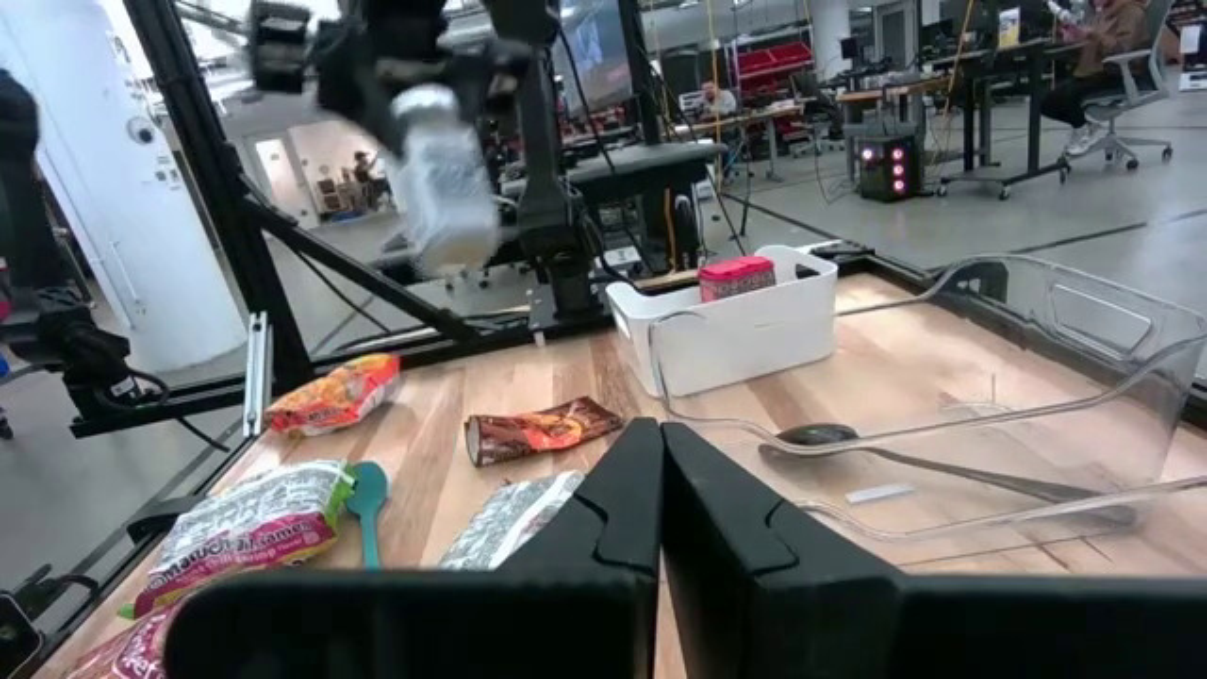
Input: How wide is the can where the fingers would close on it (centimetres)? No need to be exact. Don't use digits.
Output: six centimetres
Input: What would a ruler say the can is, lengthwise (centimetres)? No need to be exact. Don't use digits.
Output: twelve centimetres
